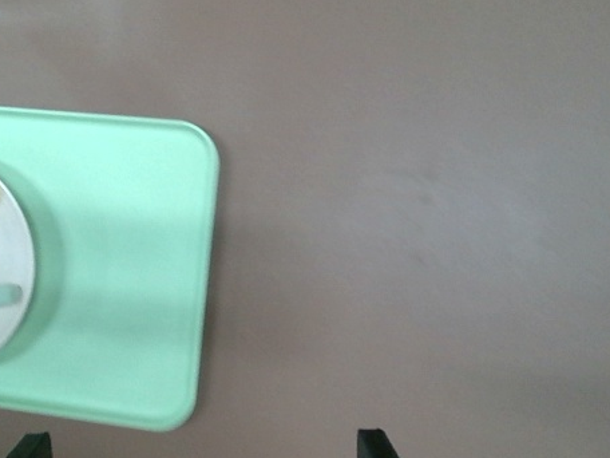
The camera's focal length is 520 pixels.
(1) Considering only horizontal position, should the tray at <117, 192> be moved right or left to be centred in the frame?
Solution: right
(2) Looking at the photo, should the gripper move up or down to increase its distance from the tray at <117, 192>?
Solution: down
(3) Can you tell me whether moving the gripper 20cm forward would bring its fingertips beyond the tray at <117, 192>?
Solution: no
